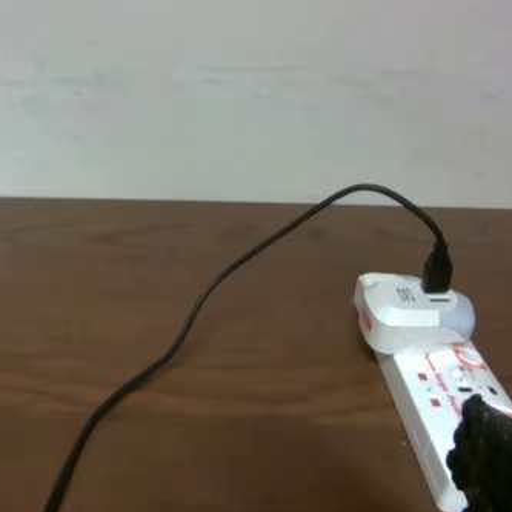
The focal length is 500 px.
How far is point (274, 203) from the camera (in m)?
0.616
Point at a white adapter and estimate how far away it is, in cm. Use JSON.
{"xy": [417, 323], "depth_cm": 31.9}
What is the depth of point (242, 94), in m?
0.557
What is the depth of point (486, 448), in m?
0.084
